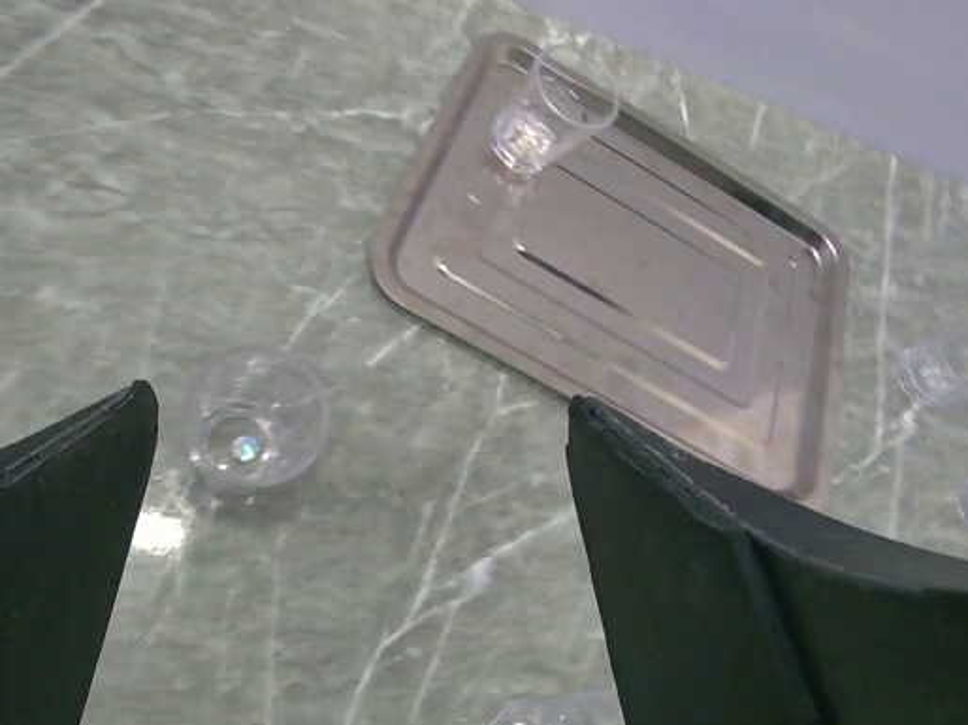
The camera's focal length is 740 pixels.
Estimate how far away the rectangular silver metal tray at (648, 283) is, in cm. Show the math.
Actual size ≈ 34.5 cm
Edges: (421, 151), (837, 375)
Apparent size = sqrt((837 - 421)^2 + (375 - 151)^2) = 472 px
Depth = focal length * actual size / apparent size = 740 * 34.5 / 472 = 54.1 cm
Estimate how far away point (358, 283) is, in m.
0.448
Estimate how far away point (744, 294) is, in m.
0.548
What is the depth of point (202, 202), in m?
0.435
